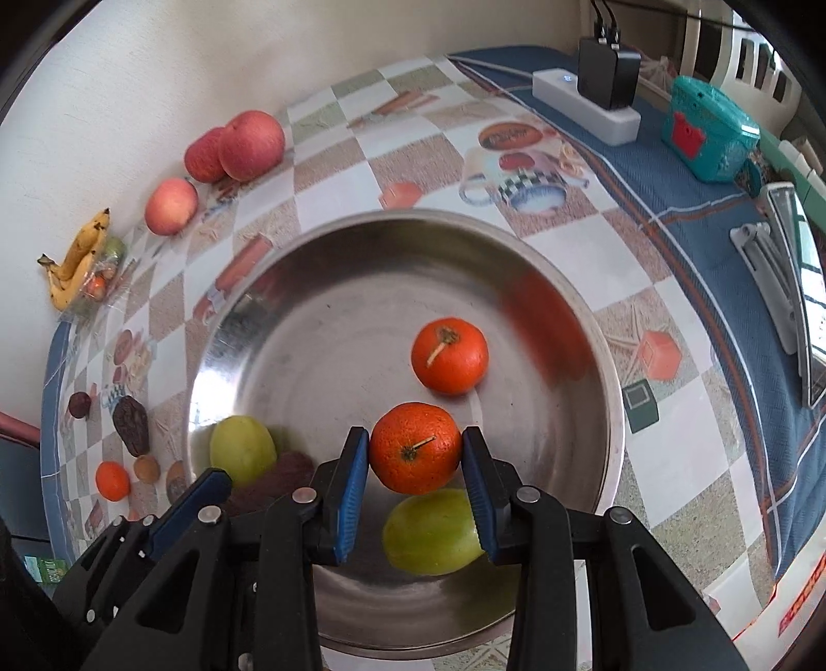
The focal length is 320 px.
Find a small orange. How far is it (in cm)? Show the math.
Position in the image: (417, 441)
Endpoints: (409, 494), (421, 402)
Size in pixels = sqrt((421 - 409)^2 + (494 - 402)^2) = 93 px
Real size ≈ 3.5 cm
Distance from the camera = focal length * real size / size in pixels = 320 * 3.5 / 93 = 12.0 cm
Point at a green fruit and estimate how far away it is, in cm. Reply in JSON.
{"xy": [428, 537], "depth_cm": 10.9}
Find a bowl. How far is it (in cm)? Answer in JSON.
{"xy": [308, 350], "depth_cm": 18.7}
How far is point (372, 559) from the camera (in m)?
0.140
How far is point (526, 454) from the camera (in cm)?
13.9
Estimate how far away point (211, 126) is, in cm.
29.8
